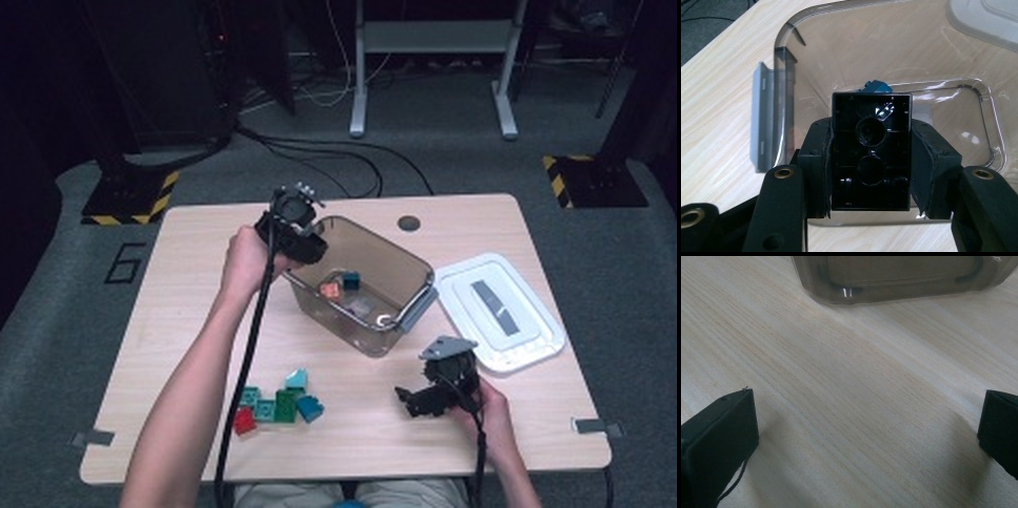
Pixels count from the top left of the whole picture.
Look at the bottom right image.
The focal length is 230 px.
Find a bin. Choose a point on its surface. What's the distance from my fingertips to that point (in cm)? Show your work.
Where the fingertips would meet: at (865, 394), depth: about 11.2 cm
Bin: at (898, 277), depth: about 14.1 cm
Forward = object depth - fingertip depth = 14.1 - 11.2 = 2.9 cm
Right of the fingertips: about 2.3 cm
Down from the fingertips: about -7.1 cm
Total distance = sqrt(forward^2 + right^2 + down^2) = sqrt(2.9^2 + 2.3^2 + (-7.1)^2) = 8.0 cm
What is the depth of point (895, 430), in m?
0.100
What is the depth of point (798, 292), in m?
0.137
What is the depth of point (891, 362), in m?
0.115
